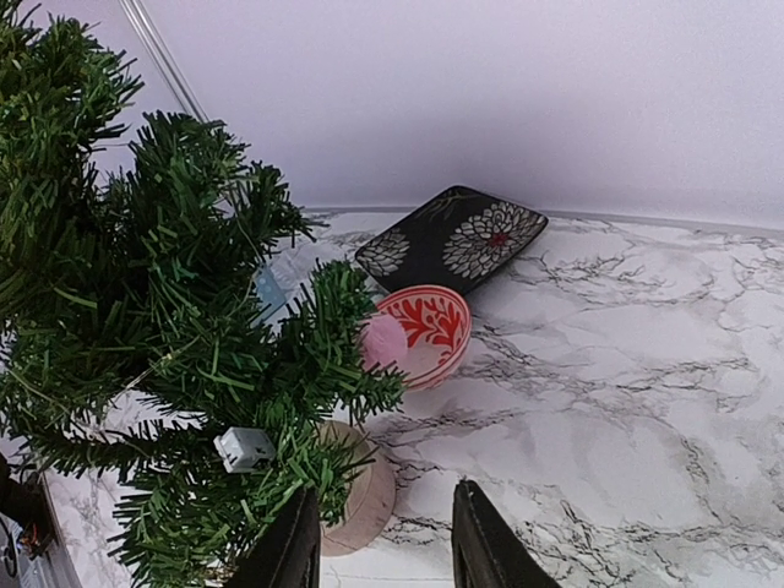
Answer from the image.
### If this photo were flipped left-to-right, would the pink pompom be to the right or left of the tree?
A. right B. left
B. left

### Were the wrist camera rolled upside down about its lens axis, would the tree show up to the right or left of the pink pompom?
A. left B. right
B. right

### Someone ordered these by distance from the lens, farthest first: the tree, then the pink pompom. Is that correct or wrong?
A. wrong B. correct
A. wrong

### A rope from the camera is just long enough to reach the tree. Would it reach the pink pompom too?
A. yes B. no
B. no

